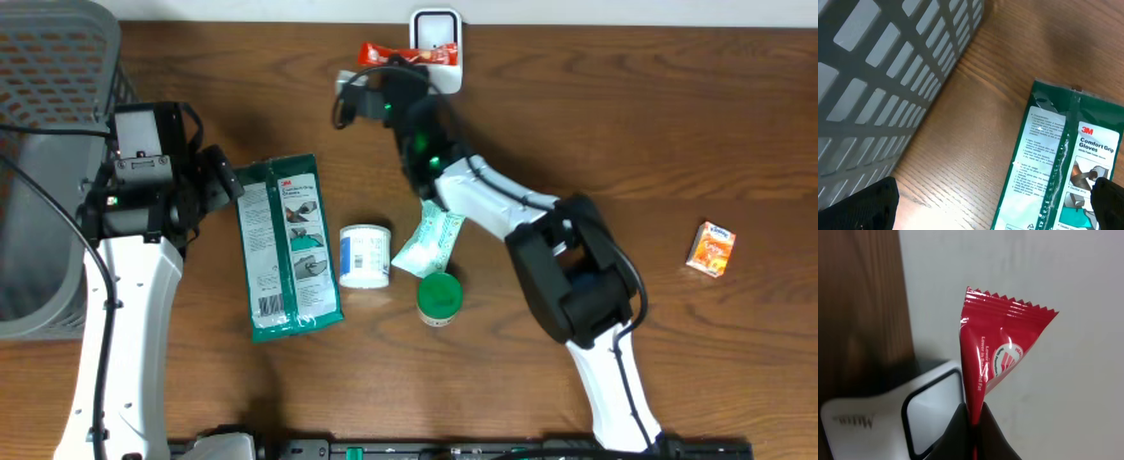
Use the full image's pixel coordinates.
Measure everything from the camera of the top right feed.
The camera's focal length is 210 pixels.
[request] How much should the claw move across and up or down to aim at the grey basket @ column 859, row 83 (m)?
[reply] 0.074 left, 0.038 up
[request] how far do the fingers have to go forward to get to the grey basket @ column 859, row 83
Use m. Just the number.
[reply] 0.039
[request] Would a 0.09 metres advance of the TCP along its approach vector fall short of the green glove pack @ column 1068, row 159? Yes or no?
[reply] Yes.
